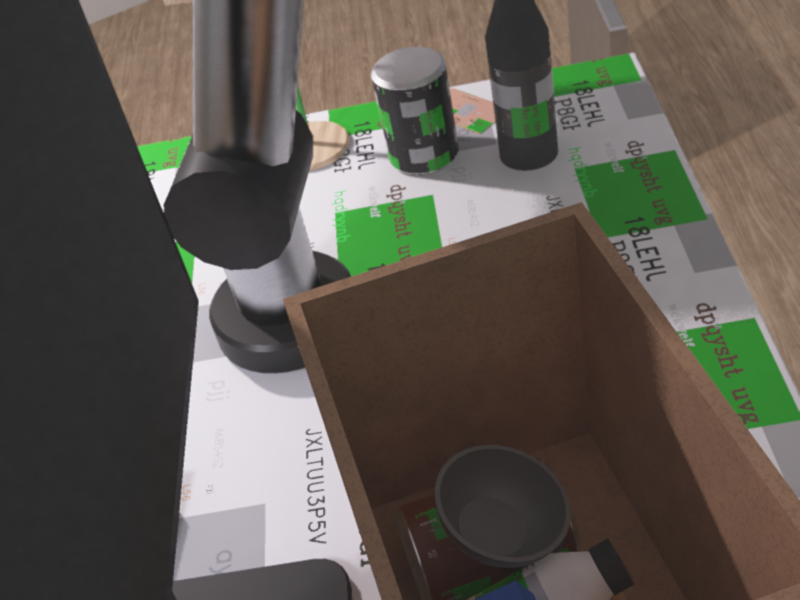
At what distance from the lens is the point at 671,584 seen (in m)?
0.729

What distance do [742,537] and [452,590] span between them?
0.205m

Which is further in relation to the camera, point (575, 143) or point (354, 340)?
point (575, 143)

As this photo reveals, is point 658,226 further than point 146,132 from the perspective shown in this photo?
No

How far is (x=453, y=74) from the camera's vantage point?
2542mm

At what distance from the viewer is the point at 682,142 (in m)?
2.212

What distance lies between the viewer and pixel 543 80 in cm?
102.6

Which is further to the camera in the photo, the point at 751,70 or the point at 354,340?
the point at 751,70

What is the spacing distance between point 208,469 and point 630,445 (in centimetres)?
34.3

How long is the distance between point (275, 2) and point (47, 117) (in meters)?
0.225

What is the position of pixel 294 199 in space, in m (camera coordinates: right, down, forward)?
(-0.082, -0.078, 0.841)

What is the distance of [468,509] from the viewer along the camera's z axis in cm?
67.3

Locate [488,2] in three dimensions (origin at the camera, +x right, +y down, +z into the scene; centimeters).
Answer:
(22.5, -75.7, 276.2)

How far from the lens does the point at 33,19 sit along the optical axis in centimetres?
55.8

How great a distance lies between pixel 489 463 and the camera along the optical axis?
0.680m

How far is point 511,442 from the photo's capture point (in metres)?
0.813

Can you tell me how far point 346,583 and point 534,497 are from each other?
16.8cm

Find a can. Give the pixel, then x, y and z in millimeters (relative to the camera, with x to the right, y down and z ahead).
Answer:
(416, 110), at (16, -184, 1055)
